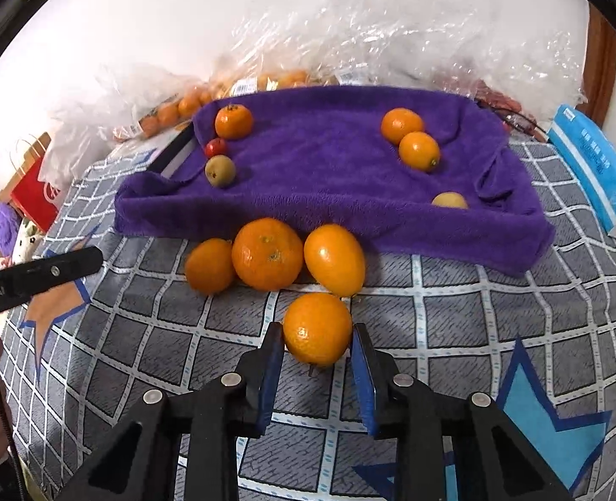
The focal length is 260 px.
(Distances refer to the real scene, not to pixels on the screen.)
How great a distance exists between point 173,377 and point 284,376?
0.225 ft

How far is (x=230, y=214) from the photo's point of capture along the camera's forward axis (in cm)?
16.4

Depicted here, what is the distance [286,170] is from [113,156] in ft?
1.296

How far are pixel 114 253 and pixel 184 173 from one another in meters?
0.108

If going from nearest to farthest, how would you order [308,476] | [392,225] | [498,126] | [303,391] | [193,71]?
[308,476] < [303,391] < [392,225] < [498,126] < [193,71]

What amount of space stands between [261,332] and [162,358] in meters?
0.068

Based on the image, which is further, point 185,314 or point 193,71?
point 193,71

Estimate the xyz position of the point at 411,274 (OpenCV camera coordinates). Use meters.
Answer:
(0.062, 0.014, 0.148)

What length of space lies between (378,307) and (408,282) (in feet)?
0.083

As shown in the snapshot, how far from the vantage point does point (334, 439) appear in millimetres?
98

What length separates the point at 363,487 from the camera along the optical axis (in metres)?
0.077

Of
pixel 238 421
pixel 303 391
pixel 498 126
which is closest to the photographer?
pixel 238 421

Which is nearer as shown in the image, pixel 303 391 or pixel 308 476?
pixel 308 476

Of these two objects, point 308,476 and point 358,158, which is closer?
point 308,476

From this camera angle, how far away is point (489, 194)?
15.2 cm

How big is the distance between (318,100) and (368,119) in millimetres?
66

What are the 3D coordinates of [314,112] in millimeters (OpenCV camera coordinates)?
(6, -162, 279)

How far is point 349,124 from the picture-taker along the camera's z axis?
25.3 cm

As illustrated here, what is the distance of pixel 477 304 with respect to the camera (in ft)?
0.407

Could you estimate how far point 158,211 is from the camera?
178 mm

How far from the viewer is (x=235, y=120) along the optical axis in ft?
0.821

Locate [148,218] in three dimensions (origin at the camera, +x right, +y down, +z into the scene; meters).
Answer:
(-0.131, -0.028, 0.186)

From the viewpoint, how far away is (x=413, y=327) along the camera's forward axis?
12.8cm
